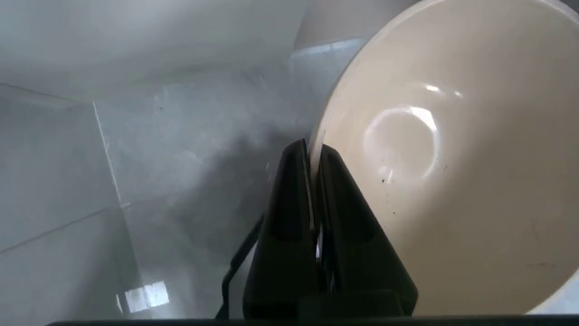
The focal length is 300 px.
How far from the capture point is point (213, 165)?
0.677 metres

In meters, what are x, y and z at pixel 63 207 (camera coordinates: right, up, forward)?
(-0.378, -0.071, 0.494)

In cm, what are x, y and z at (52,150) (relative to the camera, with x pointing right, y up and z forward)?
(-39.2, 2.4, 48.6)

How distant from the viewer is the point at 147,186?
659 mm

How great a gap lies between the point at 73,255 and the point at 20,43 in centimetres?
35.7

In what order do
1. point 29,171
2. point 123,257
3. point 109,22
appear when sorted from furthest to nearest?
1. point 123,257
2. point 29,171
3. point 109,22

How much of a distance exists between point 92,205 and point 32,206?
5.39 inches

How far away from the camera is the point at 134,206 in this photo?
65.9cm

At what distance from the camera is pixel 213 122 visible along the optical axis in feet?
2.202

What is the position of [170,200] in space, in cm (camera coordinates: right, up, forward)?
(-26.7, -7.9, 67.0)

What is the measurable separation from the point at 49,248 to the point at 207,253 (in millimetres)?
310

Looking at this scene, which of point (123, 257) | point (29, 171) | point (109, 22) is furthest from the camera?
point (123, 257)

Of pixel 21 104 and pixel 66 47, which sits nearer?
pixel 66 47

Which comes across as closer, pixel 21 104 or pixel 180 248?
pixel 21 104

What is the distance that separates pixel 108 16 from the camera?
280mm

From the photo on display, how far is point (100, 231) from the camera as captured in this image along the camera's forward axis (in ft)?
1.900

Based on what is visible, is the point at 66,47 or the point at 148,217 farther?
the point at 148,217

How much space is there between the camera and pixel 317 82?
70.0 centimetres

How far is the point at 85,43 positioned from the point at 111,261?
45.0 cm

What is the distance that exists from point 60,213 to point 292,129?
0.471 meters

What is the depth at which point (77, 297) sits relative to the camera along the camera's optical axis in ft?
1.622

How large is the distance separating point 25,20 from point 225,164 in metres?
0.450

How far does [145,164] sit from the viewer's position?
0.654 meters
